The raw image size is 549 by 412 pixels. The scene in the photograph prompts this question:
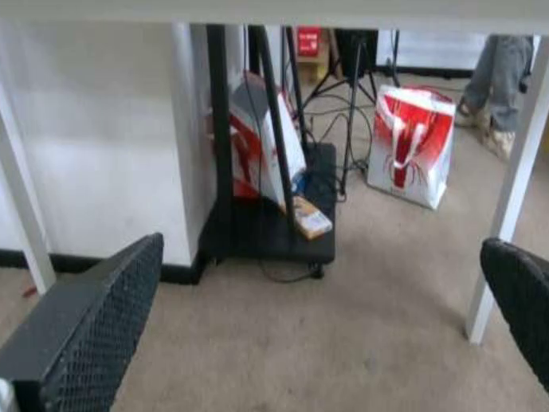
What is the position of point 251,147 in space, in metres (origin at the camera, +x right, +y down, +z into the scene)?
(-0.067, -0.131, 1.172)

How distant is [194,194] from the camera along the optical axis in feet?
3.718

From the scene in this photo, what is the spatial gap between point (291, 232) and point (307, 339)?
11.49 inches

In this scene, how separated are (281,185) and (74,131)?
58.7 cm

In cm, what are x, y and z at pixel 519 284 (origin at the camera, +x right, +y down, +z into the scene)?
(6.5, 1.6, 9.9)

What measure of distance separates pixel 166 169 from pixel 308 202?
0.497 m

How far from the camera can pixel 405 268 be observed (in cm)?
120.1

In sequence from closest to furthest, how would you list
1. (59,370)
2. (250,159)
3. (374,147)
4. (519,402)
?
(59,370), (519,402), (250,159), (374,147)

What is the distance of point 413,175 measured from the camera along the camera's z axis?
144.0cm

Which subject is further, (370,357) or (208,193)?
(208,193)

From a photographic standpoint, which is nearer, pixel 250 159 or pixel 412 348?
pixel 412 348

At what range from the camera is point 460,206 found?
147.7 cm

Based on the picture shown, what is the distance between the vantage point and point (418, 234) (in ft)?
4.376

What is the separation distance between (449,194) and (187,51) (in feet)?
3.639

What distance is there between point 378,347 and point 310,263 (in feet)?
0.913

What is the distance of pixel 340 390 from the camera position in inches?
34.47

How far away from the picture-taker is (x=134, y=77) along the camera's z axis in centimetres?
94.8

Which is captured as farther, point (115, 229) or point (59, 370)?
point (115, 229)

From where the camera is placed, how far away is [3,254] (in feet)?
3.976

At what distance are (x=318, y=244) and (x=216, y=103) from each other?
428 mm

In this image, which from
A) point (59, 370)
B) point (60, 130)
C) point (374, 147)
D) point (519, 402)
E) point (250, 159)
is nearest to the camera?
point (59, 370)

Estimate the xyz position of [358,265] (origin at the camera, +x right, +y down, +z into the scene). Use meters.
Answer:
(0.270, 0.144, 1.210)

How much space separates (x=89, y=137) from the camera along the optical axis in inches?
40.30
